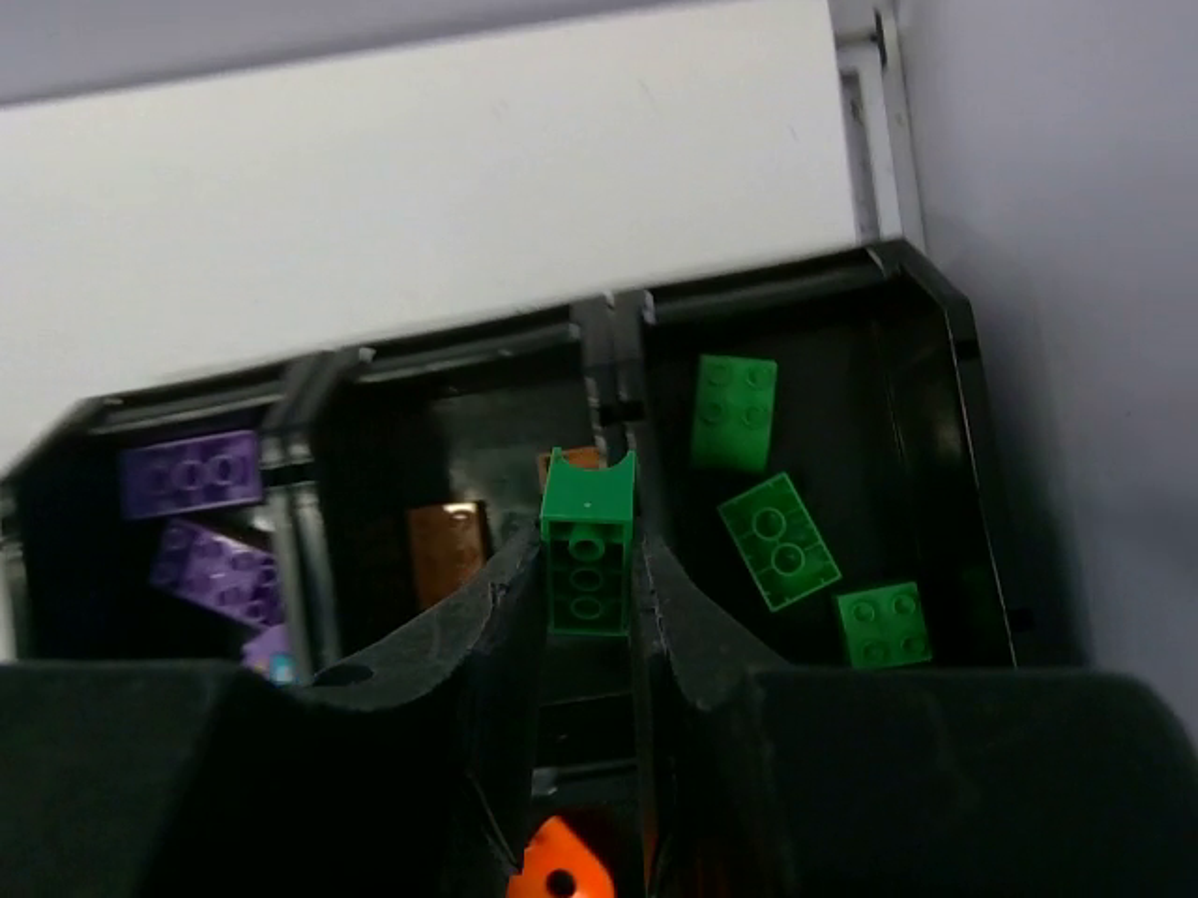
**Question:** Turning the camera which way, left or right, would fail to move the black tray at [884, 448] toward the centre of the frame?
**Answer:** Left

**Question:** For the black tray at [884, 448] to be deleted by the crop, which half of the frame should be trimmed off, left or right?
**Answer:** Right

